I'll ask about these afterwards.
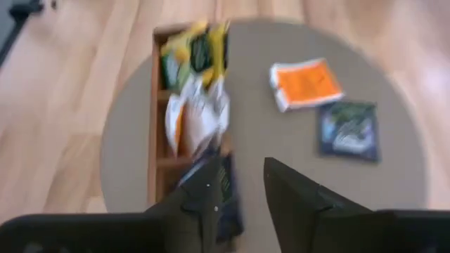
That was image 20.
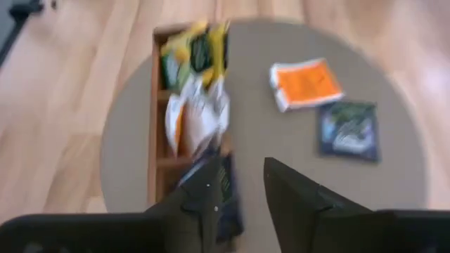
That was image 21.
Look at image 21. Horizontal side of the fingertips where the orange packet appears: right
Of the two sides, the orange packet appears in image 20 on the right.
